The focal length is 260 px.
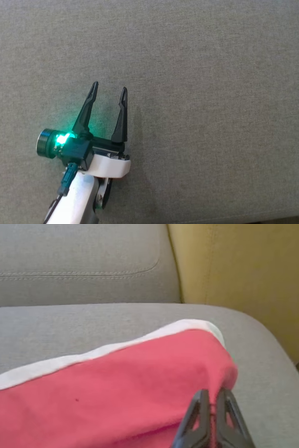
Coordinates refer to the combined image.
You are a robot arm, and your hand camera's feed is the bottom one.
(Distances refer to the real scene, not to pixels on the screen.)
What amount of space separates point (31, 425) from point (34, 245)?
36.6cm

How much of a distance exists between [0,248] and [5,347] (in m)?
0.249

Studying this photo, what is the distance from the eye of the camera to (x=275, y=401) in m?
0.235

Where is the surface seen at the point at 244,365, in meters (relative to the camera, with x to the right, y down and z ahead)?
(0.104, 0.032, 0.271)

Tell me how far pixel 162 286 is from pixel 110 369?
0.302 metres

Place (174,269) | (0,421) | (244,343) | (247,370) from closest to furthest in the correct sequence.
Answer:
(0,421)
(247,370)
(244,343)
(174,269)

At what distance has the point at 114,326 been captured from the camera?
323 millimetres

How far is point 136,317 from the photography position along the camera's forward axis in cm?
34.2

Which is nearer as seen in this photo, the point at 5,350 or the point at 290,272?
the point at 5,350

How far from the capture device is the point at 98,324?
12.82 inches

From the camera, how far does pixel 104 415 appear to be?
17.8 cm

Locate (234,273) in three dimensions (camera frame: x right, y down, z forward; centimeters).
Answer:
(12.7, -9.5, 38.6)

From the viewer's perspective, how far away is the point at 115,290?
1.490 ft

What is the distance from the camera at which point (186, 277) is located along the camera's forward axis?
47.0 centimetres

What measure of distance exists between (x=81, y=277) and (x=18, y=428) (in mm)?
297

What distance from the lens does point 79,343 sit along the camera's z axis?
29.5 cm

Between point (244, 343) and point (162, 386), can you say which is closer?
point (162, 386)
